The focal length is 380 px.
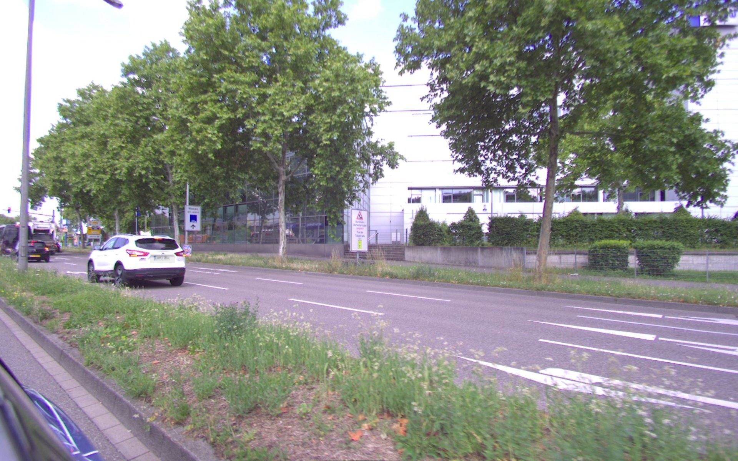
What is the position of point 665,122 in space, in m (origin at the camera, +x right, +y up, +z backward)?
(8.97, 3.09, -11.40)

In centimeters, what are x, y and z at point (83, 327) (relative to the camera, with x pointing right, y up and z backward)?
(-393, -134, -539)

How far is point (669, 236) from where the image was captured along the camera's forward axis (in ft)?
72.4

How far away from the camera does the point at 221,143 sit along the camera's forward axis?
1701 cm

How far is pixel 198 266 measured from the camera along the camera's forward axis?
980 centimetres

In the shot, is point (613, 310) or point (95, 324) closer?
point (95, 324)

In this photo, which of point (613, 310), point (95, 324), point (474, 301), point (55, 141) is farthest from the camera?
point (55, 141)

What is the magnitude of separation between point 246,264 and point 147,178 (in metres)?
11.8

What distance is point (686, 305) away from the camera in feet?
30.1

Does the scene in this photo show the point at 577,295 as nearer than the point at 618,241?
Yes

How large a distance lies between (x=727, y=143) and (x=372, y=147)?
12.0 metres

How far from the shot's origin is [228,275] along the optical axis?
61.2 feet

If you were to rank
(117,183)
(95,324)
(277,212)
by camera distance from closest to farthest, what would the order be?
(95,324), (117,183), (277,212)

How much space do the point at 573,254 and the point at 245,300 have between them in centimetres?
1864

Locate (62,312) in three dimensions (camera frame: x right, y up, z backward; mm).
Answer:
(-5372, -1447, -6848)

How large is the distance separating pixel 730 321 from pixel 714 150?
6.02 metres

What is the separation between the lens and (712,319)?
7887mm

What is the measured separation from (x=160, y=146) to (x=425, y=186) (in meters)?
35.1

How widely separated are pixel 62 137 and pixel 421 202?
141ft

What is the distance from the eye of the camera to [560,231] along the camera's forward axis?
22518mm

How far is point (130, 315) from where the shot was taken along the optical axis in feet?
20.6

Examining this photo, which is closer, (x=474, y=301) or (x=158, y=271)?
(x=158, y=271)

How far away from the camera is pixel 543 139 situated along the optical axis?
14.9 meters
